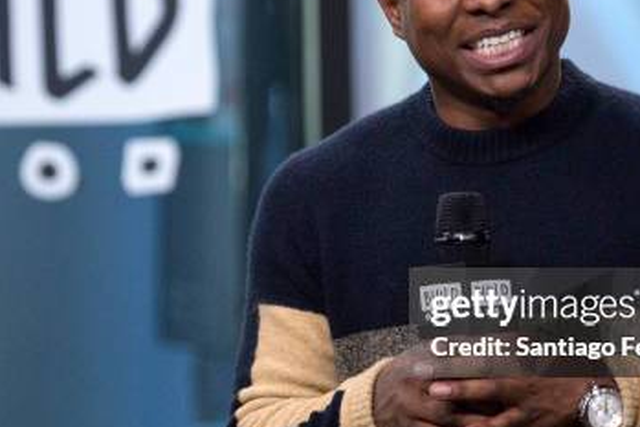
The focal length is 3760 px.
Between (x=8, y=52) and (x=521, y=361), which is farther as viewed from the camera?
(x=8, y=52)

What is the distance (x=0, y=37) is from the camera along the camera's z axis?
8192mm

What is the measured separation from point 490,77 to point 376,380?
1.29 ft

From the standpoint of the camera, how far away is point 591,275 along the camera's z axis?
13.7 ft

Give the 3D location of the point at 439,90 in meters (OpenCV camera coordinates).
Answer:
(0.14, -0.15, 4.48)

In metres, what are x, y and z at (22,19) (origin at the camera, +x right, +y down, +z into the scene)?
(-0.65, -0.42, 8.18)

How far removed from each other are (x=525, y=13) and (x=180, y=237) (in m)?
4.14

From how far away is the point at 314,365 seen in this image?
4524 mm

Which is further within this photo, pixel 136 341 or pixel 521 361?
pixel 136 341

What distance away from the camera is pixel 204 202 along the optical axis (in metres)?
8.30

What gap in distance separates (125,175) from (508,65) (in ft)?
13.3

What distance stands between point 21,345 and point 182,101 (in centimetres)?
64

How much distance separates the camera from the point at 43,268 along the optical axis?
8.25m

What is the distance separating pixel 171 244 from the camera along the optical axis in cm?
830

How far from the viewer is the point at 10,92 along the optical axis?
26.9 ft

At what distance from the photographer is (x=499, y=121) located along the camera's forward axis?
440cm

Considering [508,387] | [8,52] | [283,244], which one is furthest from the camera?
[8,52]

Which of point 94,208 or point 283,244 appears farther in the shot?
point 94,208

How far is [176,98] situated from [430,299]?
14.1 feet

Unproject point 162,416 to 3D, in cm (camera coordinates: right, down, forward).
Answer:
(-35, 45, 829)

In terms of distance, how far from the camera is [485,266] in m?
3.80

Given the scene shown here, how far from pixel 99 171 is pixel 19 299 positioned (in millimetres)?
333

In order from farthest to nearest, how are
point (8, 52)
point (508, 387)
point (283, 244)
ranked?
point (8, 52), point (283, 244), point (508, 387)
